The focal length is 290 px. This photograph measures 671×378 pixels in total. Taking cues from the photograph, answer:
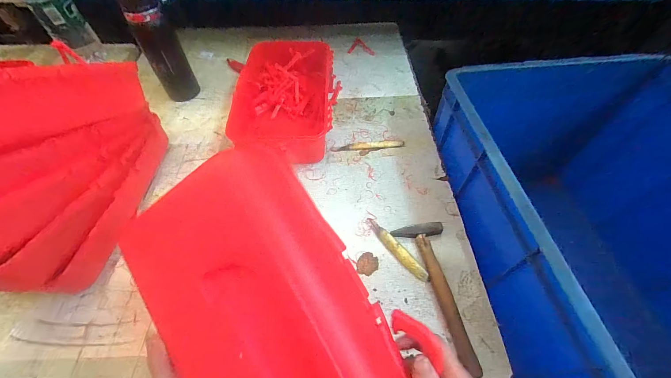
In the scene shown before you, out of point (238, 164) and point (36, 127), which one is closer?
point (238, 164)

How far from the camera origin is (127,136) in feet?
1.53

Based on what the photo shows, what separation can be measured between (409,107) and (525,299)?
0.48 metres

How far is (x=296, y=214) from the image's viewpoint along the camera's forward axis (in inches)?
10.52

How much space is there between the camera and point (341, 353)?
0.758ft

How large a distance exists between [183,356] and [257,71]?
653 millimetres

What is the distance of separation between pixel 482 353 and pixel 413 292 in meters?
0.12

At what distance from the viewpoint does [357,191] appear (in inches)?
22.37

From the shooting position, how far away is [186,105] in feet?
2.35

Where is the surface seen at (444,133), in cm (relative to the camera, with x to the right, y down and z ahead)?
(23.5, -12.0, 61.8)

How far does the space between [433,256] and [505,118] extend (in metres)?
0.82

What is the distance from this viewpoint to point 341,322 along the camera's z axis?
0.812 ft

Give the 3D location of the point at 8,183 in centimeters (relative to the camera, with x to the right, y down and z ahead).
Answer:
(-36.0, -0.6, 31.4)

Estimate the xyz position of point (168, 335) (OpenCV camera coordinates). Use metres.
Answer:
(-0.158, 0.138, 0.269)

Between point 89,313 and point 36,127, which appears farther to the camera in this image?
point 89,313

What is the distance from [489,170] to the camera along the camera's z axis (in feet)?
1.51

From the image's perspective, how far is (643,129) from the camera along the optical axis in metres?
0.76

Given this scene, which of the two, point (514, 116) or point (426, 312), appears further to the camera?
point (514, 116)

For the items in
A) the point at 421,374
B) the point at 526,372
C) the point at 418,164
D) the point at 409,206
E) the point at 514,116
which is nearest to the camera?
the point at 421,374

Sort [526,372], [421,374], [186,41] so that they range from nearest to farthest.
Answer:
[421,374] < [526,372] < [186,41]

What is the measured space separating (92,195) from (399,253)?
1.556ft

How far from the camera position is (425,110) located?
0.71 meters

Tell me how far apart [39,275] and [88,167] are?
149mm
